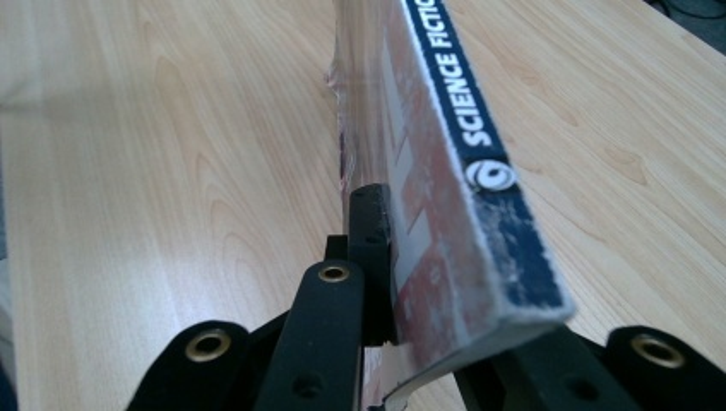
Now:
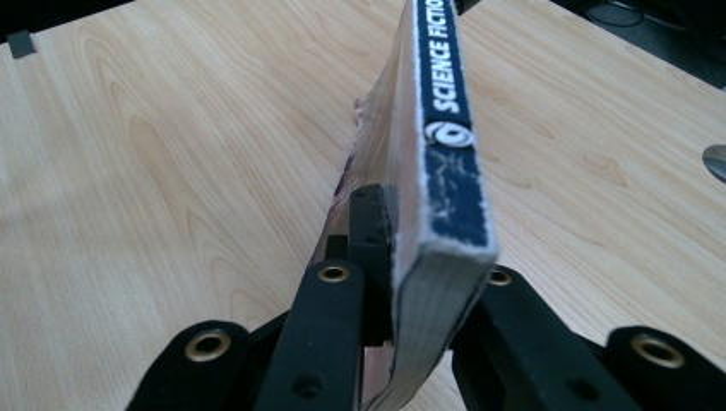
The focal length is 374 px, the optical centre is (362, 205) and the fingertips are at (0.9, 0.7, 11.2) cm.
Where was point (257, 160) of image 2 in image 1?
[271, 112]
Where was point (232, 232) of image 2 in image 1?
[235, 178]
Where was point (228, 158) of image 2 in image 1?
[243, 107]
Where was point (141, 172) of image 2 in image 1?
[160, 111]
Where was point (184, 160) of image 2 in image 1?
[201, 104]
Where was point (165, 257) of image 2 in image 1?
[171, 194]
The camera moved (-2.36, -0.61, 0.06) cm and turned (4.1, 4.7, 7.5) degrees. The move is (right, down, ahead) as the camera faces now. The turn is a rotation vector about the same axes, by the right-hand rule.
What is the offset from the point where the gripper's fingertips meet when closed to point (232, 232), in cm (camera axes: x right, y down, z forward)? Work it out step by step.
Same point in image 1: (235, 178)
Lens distortion: small
Corrected for the turn = (235, 178) rotated by (-4.1, -4.7, -7.5) degrees = (199, 224)
Parallax in x = 199 − 232 = -33 px
Pixels from centre = 199 − 362 = -163 px
Depth = (focal length × move right − pixels from centre × move ahead) / parallax = (374 × (-2.36) − (-163) × 0.06) / (-33) = (-882.64 − (-9.78)) / (-33) = -872.86 / (-33) = 26.5 cm
Right of the camera = (x − centre x) × depth / focal length = (232 − 362) × 26.5 / 374 = -9.2 cm
Down from the camera = (y − centre y) × depth / focal length = (232 − 205) × 26.5 / 374 = 1.9 cm
From the fingertips = (right, down, depth) − fingertips = (-9.2, 1.9, 26.5) − (0.9, 0.7, 11.2) = (-10.1, 1.2, 15.3) cm
Is that point where the fingertips would close? no
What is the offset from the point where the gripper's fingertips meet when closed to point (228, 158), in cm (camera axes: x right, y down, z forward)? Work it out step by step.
Same point in image 1: (243, 107)
Lens distortion: small
Corrected for the turn = (243, 107) rotated by (-4.1, -4.7, -7.5) degrees = (200, 151)
Parallax in x = 200 − 228 = -28 px
Pixels from centre = 200 − 362 = -162 px
Depth = (focal length × move right − pixels from centre × move ahead) / parallax = (374 × (-2.36) − (-162) × 0.06) / (-28) = (-882.64 − (-9.72)) / (-28) = -872.92 / (-28) = 31.2 cm
Right of the camera = (x − centre x) × depth / focal length = (228 − 362) × 31.2 / 374 = -11.2 cm
Down from the camera = (y − centre y) × depth / focal length = (158 − 205) × 31.2 / 374 = -3.9 cm
From the fingertips = (right, down, depth) − fingertips = (-11.2, -3.9, 31.2) − (0.9, 0.7, 11.2) = (-12.1, -4.6, 20.0) cm
Is that point where the fingertips would close? no
